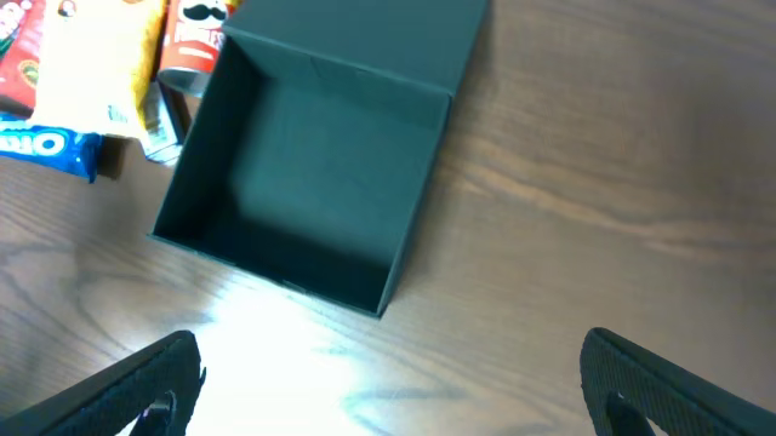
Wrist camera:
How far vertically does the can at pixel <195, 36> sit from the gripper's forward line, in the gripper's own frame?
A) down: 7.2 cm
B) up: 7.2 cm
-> B) up: 7.2 cm
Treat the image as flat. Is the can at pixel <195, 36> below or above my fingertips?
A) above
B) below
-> A) above
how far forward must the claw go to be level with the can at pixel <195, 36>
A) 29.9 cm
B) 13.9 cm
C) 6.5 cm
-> A) 29.9 cm
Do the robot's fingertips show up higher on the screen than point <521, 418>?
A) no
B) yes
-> B) yes
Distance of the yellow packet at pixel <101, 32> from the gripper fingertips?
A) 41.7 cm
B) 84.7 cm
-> A) 41.7 cm
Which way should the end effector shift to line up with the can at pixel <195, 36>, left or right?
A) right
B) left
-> B) left
